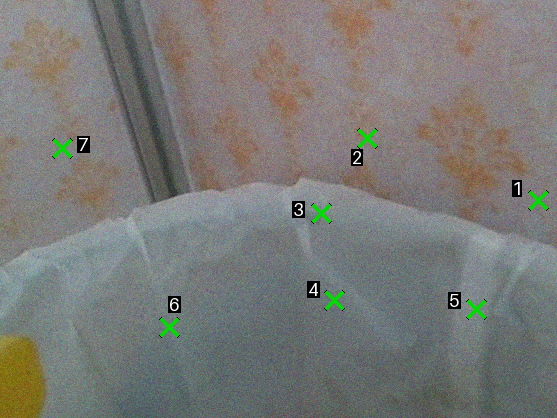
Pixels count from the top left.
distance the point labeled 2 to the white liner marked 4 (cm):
10
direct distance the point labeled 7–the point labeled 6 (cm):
31
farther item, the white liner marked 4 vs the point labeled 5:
white liner marked 4
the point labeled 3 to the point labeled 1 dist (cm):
9
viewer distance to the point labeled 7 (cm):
51
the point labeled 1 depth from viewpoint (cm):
23
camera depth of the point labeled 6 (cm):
25
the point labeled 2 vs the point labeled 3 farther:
point labeled 2
